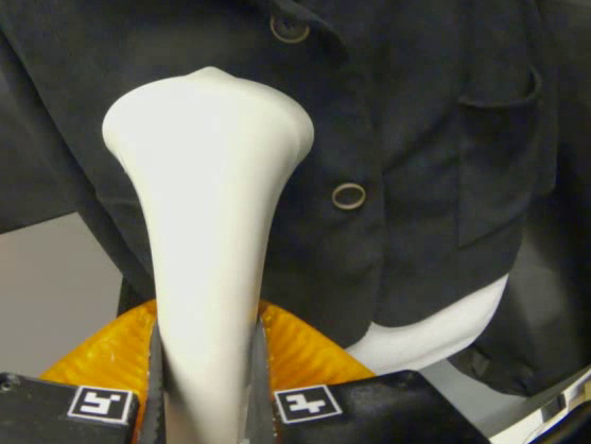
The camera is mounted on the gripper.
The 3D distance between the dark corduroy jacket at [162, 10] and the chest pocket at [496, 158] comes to 26.1 cm.
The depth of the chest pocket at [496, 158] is 23.5 cm.
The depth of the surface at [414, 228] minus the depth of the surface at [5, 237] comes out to -14.2 cm.
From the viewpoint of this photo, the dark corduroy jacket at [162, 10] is 13.6 cm away.
